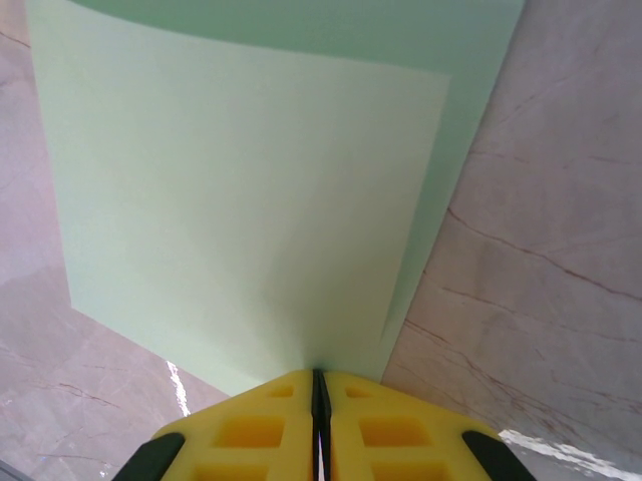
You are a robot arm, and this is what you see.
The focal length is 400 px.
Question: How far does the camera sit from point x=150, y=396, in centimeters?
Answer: about 12.6 centimeters

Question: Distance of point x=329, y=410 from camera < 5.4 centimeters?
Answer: no

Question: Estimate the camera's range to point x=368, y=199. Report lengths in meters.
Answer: about 0.068 meters

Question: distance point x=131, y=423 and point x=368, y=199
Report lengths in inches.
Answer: about 4.9 inches

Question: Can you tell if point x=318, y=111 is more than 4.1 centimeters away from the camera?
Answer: yes

